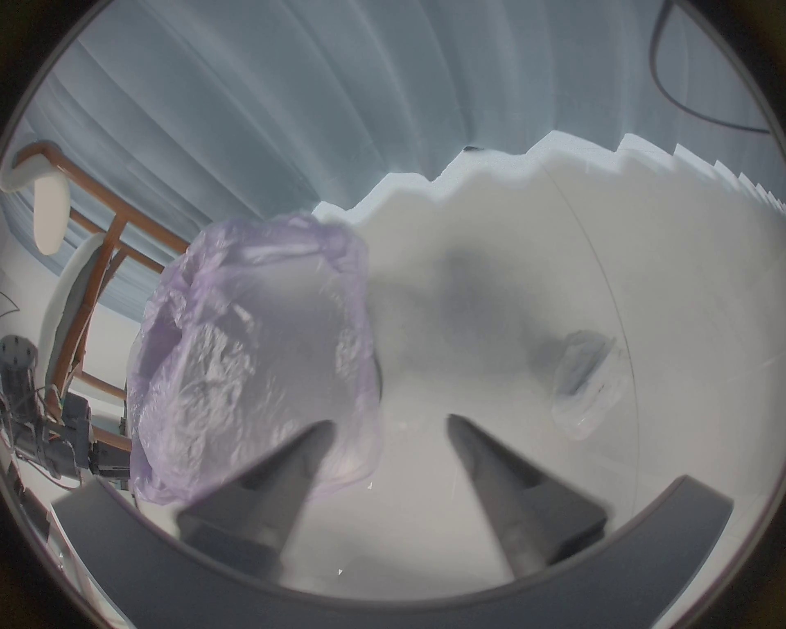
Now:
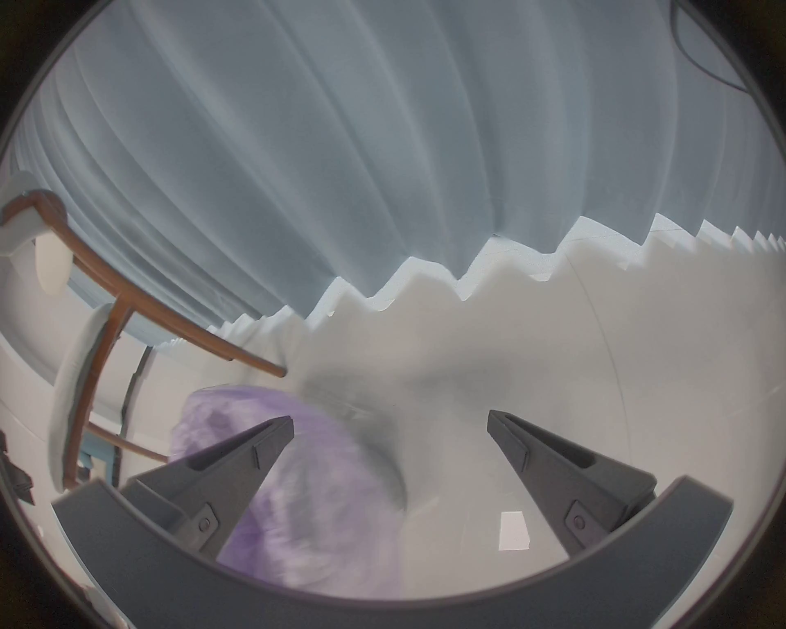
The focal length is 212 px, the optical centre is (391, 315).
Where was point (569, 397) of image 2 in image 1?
[548, 270]
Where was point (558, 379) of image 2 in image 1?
[534, 255]
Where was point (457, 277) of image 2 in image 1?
[431, 179]
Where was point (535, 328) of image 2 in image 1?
[509, 216]
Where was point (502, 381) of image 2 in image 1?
[478, 259]
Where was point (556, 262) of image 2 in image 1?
[529, 166]
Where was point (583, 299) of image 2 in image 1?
[556, 193]
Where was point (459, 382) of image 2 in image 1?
[434, 264]
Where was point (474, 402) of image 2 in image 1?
[450, 280]
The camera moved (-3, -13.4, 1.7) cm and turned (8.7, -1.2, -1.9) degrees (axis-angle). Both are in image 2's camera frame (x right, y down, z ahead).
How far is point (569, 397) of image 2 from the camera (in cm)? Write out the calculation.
Match in image 1: (548, 270)
Lens distortion: too large to triangulate
Estimated depth ≈ 23.6 cm
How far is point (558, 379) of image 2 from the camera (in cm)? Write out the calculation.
Match in image 1: (534, 255)
Lens distortion: too large to triangulate
Estimated depth ≈ 25.6 cm
